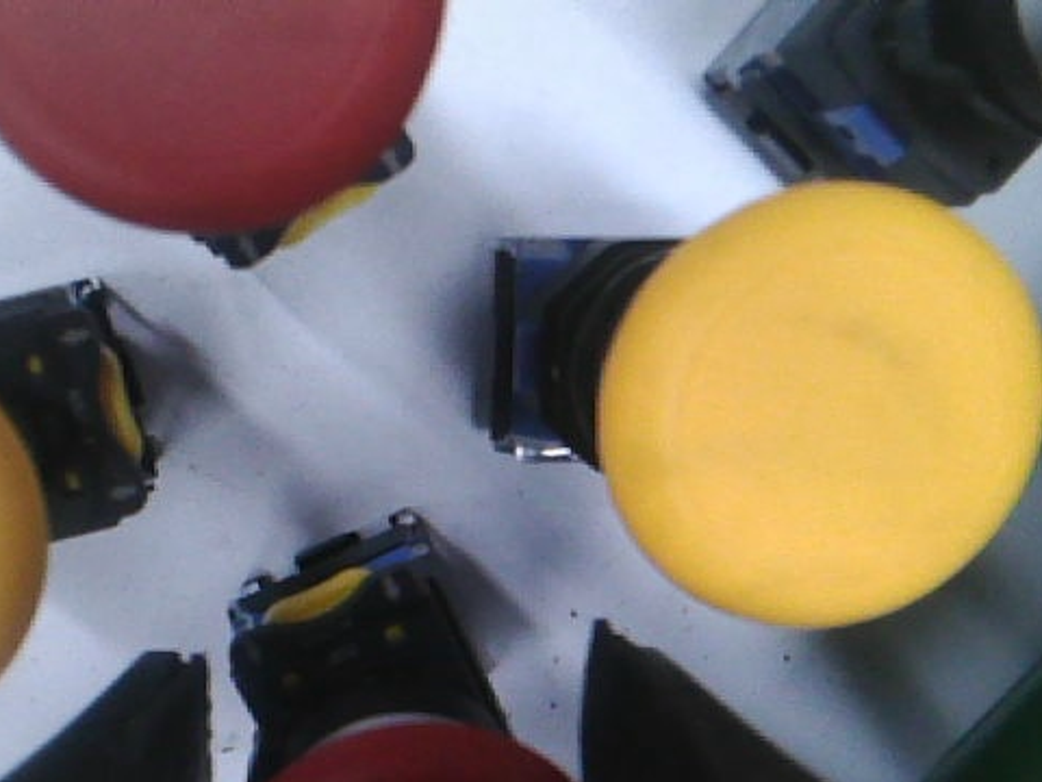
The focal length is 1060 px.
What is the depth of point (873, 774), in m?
0.18
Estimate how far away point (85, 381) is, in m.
0.12
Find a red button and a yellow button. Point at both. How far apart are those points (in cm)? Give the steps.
Red button: at (181, 114), depth ≈ 7.8 cm
Yellow button: at (821, 402), depth ≈ 8.9 cm
Gap across the image ≈ 5.5 cm
Depth gap = 8.9 − 7.8 = 1.1 cm
Straight-line distance = √(gap across the image² + depth gap²) = √(5.5² + 1.1²) = 5.6 cm
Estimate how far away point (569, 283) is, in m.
0.13
